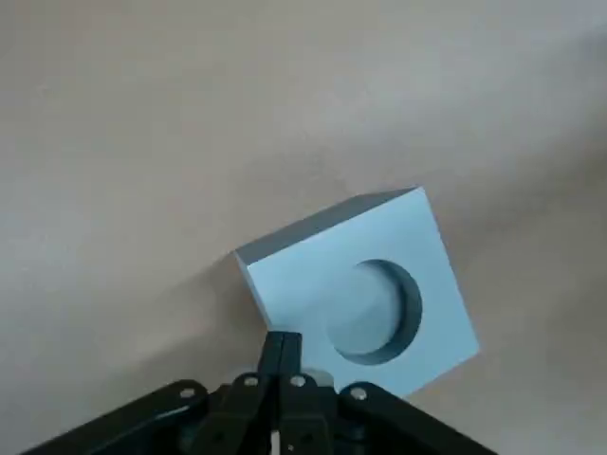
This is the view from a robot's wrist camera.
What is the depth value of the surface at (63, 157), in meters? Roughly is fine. 0.20
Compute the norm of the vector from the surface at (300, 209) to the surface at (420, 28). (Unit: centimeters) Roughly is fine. 15
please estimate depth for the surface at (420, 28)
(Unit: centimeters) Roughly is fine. 24
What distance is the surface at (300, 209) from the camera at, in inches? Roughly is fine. 9
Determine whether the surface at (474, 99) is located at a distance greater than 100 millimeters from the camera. Yep.
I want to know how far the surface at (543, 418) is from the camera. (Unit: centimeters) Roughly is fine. 29
